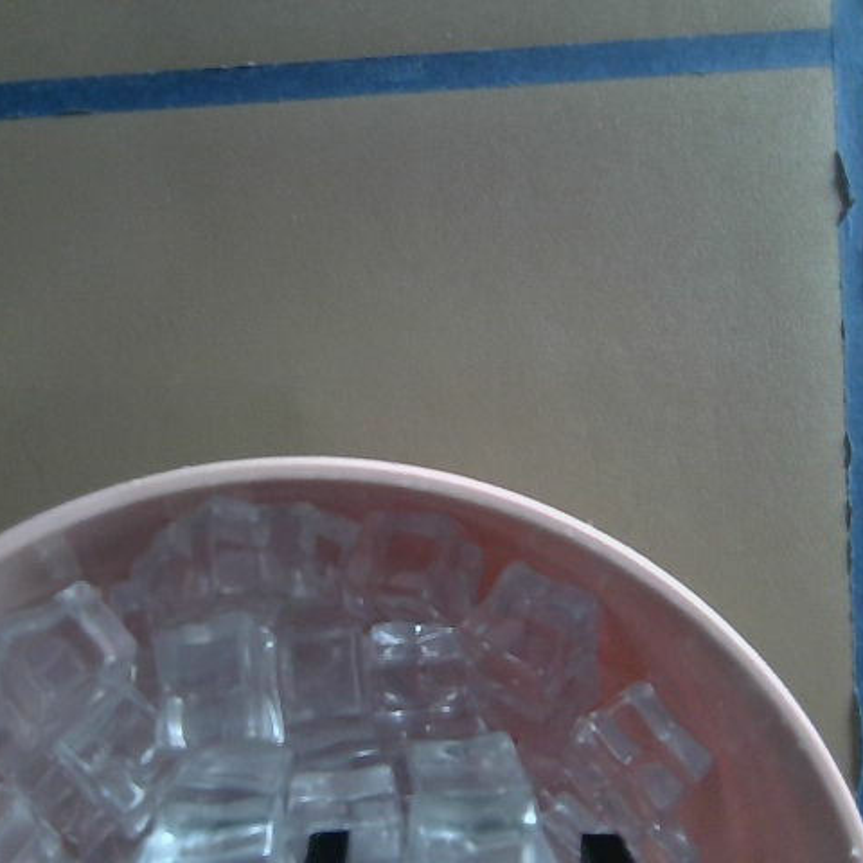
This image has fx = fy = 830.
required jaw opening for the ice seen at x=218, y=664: 2.4 cm
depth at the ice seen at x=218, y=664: 17.8 cm
